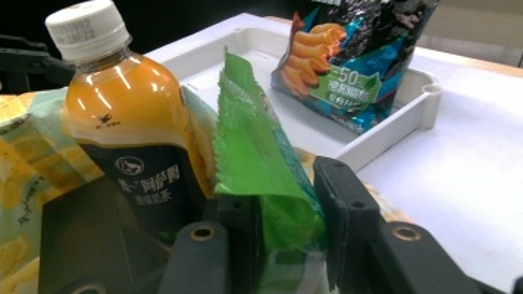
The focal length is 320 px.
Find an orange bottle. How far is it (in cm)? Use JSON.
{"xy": [125, 112], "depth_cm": 14.4}
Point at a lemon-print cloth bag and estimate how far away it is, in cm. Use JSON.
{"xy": [15, 159], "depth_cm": 18.5}
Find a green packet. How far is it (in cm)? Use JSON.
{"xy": [260, 171], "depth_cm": 8.0}
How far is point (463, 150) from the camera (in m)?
0.258
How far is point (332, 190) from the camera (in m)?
0.083
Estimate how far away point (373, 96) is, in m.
0.267
